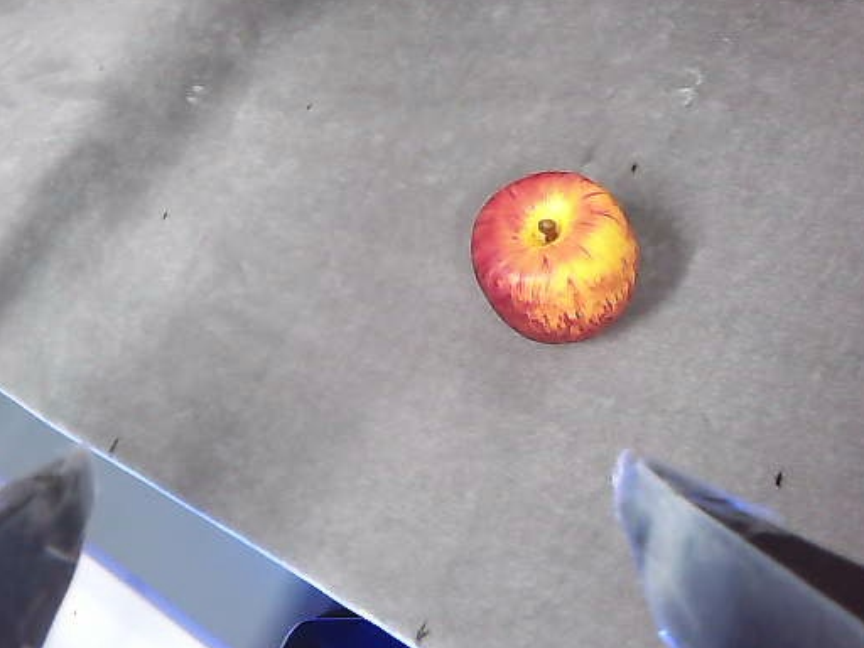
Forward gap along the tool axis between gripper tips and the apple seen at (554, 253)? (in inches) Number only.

7.4

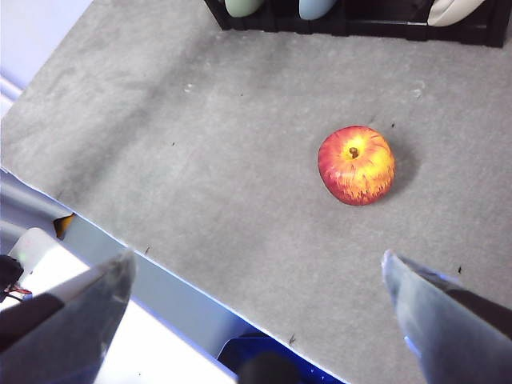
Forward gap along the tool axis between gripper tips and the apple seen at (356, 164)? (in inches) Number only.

7.7

